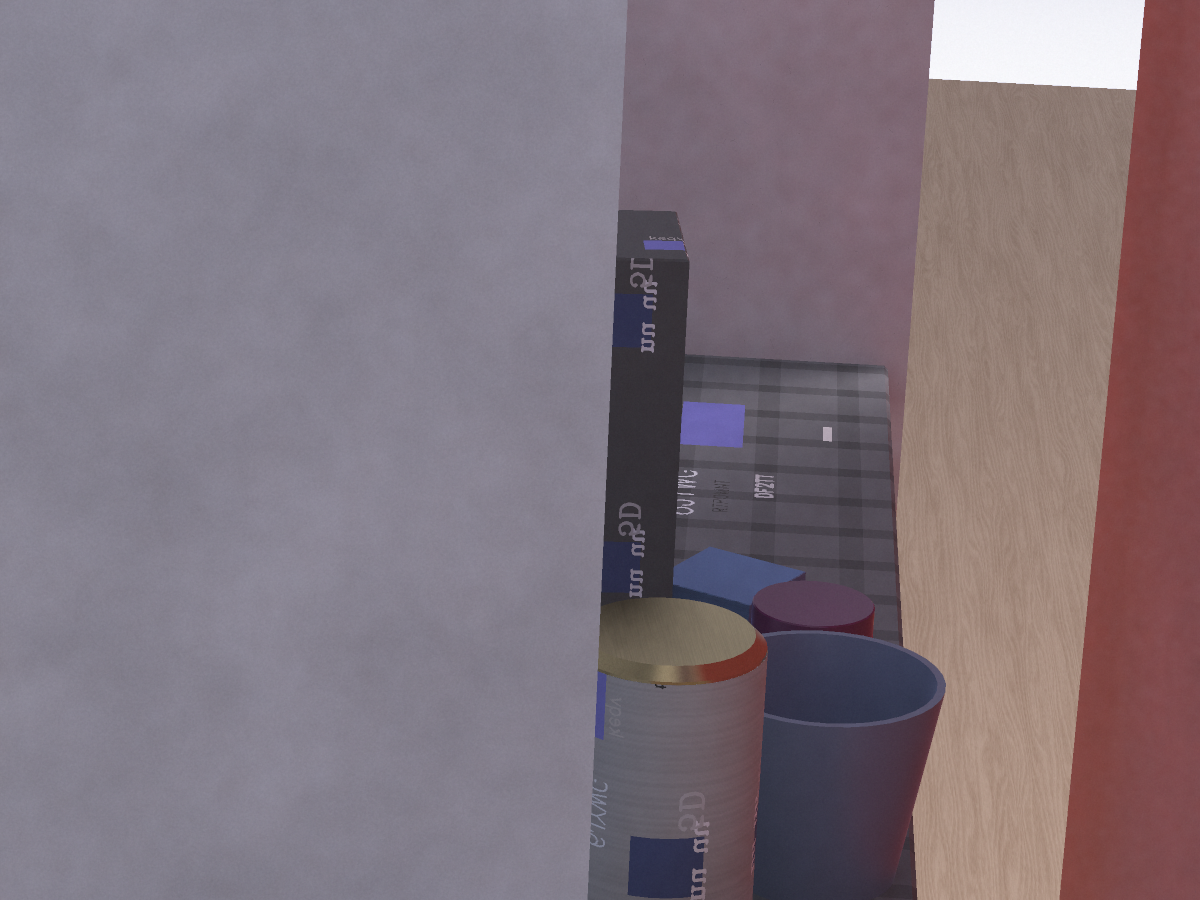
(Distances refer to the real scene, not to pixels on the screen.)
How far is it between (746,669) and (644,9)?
696 millimetres

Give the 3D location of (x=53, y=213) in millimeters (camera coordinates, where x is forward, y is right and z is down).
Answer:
(971, -152, -66)

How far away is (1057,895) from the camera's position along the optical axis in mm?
2930

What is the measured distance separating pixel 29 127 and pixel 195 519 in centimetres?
12.5

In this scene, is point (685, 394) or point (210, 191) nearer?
point (210, 191)

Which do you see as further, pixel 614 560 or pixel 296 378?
pixel 614 560

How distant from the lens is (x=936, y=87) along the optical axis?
18.496 ft

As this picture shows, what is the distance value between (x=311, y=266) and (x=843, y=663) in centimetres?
35.3

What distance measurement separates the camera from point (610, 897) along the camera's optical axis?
1144 mm

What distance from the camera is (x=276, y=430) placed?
100.4 cm

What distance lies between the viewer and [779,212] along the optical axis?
1.788m

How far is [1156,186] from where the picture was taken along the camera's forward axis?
1658mm

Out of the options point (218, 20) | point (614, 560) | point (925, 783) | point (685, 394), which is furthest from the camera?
point (925, 783)

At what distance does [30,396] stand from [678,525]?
2.051 feet

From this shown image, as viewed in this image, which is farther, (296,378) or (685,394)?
(685,394)

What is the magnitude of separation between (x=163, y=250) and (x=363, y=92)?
72 mm

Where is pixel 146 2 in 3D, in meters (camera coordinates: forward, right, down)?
(0.956, -0.124, -0.122)

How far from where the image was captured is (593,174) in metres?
0.994

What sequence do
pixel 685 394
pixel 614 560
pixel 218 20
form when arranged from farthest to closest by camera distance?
pixel 685 394 > pixel 614 560 > pixel 218 20

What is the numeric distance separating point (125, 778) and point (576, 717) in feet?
0.444

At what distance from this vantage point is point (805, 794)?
47.48 inches

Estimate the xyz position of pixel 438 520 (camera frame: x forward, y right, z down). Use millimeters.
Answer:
(1022, -47, 21)

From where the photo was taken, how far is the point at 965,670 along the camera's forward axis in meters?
3.377
